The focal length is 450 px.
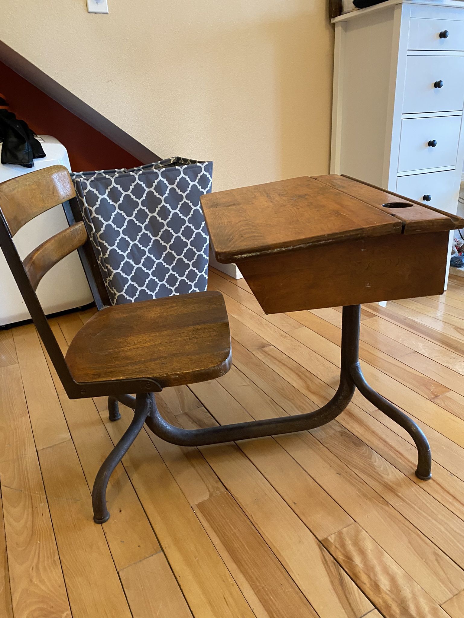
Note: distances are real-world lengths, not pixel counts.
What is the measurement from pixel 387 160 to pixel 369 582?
1793 mm

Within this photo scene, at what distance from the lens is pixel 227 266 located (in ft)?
9.10

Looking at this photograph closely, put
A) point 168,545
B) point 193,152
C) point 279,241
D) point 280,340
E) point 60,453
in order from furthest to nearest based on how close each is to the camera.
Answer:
point 193,152
point 280,340
point 60,453
point 168,545
point 279,241

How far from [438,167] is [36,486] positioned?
2.19m

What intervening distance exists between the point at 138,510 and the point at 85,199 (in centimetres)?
123

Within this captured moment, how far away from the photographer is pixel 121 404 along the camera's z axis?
1.57 metres

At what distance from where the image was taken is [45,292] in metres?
2.24

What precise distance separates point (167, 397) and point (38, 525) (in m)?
0.60

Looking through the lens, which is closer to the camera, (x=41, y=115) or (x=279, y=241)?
(x=279, y=241)

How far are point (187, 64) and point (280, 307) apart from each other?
1.71m

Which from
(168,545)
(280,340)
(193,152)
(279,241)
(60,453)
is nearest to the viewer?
(279,241)

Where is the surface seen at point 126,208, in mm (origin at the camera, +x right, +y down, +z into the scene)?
(-449, -431, 1916)

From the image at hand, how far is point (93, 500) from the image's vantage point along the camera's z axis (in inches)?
44.4

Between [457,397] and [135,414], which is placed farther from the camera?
[457,397]

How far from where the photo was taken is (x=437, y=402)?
1.47 meters

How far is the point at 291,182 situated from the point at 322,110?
4.68ft

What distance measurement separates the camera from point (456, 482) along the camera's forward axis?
1.17m

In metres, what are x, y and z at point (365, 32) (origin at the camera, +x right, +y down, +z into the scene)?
(0.65, -1.36, 2.20)

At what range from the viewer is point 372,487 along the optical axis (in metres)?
1.18

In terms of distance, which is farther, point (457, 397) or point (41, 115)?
point (41, 115)

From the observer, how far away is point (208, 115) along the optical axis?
2.29 metres

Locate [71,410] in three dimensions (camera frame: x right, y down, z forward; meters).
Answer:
(-0.57, 0.36, 1.59)

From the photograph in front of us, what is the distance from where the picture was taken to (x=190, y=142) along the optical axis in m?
2.30
